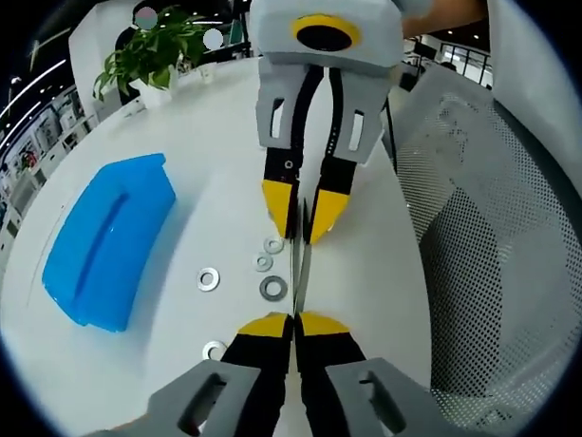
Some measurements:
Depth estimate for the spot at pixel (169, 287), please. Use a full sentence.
The distance from the camera to the spot at pixel (169, 287) is 0.131 m.

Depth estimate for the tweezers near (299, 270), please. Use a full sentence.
The distance from the camera to the tweezers near (299, 270) is 0.143 m.

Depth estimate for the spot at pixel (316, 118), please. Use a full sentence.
The distance from the camera to the spot at pixel (316, 118) is 0.310 m.

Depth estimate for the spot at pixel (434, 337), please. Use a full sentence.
The distance from the camera to the spot at pixel (434, 337) is 0.120 m.

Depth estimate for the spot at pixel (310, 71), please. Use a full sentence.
The distance from the camera to the spot at pixel (310, 71) is 0.100 m.

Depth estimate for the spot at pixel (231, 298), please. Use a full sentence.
The distance from the camera to the spot at pixel (231, 298) is 0.129 m.

